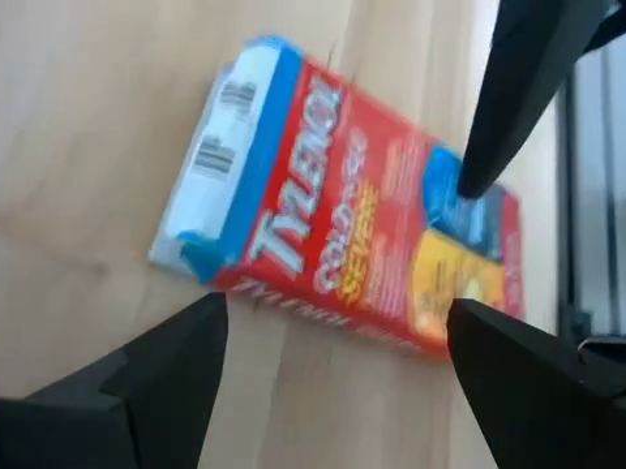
Query: Find the depth of the spot at (274, 50). Answer in metres.
Result: 0.131
Query: Which is closer to the camera if you compare the spot at (287, 60) and the spot at (596, 347)?
Result: spot at (287, 60)
Query: Estimate, in the real 3D scene, the distance from the spot at (596, 347) to the small box at (342, 215). Answer in metres.
Result: 0.143
